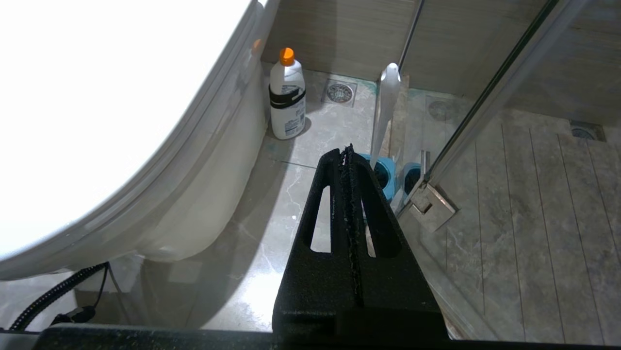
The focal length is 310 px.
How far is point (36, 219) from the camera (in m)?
0.286
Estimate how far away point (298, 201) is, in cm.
75.6
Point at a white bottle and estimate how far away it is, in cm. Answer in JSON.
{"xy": [287, 97], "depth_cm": 70.8}
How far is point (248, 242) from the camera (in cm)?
70.2
